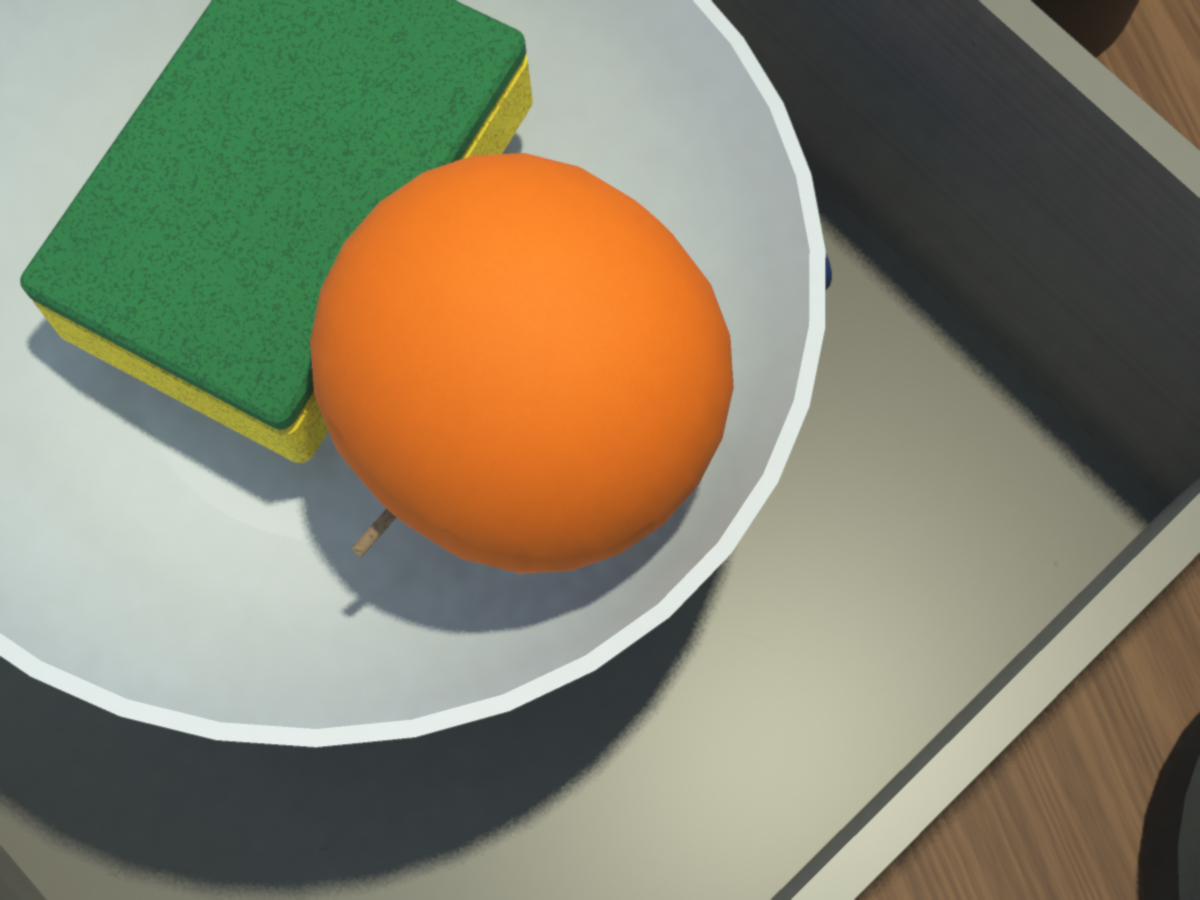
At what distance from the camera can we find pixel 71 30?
15.45 inches

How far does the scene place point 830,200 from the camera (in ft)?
1.545

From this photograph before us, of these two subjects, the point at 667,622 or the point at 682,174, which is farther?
the point at 667,622

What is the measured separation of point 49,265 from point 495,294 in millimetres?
103

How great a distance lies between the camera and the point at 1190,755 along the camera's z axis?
1.352 ft

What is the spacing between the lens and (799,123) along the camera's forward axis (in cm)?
45.7

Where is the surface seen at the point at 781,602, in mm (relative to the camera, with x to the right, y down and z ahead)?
(42, 35, 442)

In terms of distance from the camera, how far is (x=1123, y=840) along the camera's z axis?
430mm

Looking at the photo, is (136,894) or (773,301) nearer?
(773,301)

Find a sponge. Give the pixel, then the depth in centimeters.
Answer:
[266,192], 36.4 centimeters

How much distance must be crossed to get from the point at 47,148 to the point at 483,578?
127 mm

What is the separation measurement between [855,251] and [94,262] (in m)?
0.190

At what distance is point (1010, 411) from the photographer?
45.6 centimetres

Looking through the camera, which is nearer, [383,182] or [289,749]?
[383,182]

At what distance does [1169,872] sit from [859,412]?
12.5 cm

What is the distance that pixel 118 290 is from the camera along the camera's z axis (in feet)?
1.177

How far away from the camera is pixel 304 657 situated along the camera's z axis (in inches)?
14.26

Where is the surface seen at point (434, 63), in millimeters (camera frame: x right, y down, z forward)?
(-32, -75, 372)
